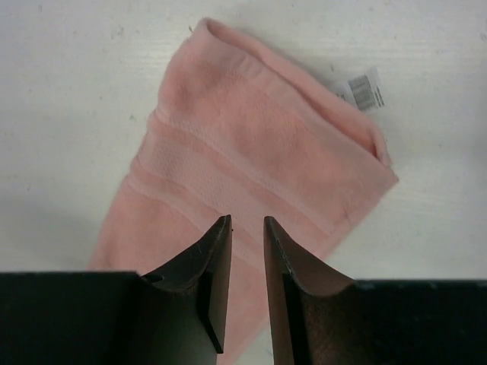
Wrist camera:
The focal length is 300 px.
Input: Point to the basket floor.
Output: I can't see the basket floor here.
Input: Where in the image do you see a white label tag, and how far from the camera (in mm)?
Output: (364,90), 207 mm
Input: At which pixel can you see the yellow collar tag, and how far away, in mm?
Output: I don't see the yellow collar tag anywhere in the frame.
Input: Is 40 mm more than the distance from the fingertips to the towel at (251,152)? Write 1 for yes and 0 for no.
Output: 0
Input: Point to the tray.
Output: I can't tell, because I don't see any tray.
